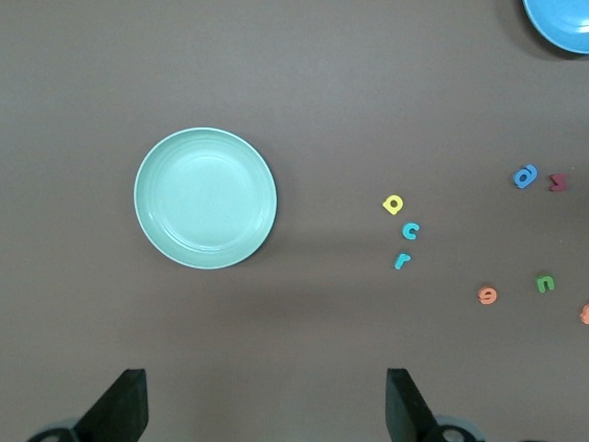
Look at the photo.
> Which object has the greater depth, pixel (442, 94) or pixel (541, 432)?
Pixel (541, 432).
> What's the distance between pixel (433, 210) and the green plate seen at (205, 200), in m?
0.332 m.
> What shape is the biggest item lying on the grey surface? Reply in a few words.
Round
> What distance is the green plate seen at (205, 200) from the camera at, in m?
0.580 m.
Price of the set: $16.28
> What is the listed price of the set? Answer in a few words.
$16.28
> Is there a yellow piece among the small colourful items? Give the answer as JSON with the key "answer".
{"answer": "yes"}
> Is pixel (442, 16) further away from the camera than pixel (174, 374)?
No.
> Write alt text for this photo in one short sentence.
A pale green plate and scattered colourful toy letters on a grey surface, with part of a blue dish in the corner.
